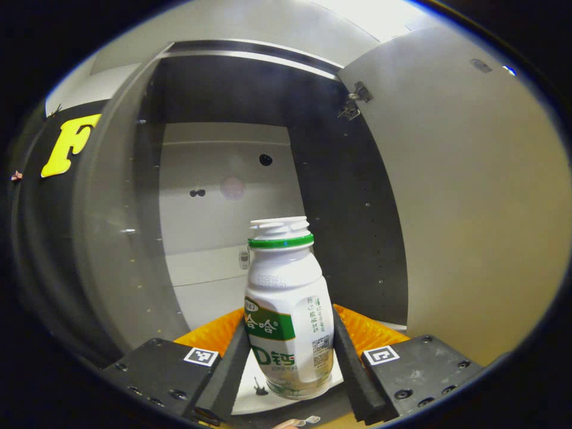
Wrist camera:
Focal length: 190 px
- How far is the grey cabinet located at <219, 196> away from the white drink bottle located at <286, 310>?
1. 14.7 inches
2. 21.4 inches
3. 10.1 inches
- 1
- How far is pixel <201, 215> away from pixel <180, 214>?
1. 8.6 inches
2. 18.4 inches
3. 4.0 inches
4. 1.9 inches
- 4
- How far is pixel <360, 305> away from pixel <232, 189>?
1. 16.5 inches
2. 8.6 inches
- 1
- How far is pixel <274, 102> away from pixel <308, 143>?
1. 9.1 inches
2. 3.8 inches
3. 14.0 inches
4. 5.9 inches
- 4
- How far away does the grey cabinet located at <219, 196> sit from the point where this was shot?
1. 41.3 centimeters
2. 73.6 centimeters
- 1
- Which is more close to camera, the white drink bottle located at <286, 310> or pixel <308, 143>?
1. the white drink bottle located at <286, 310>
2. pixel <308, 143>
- 1
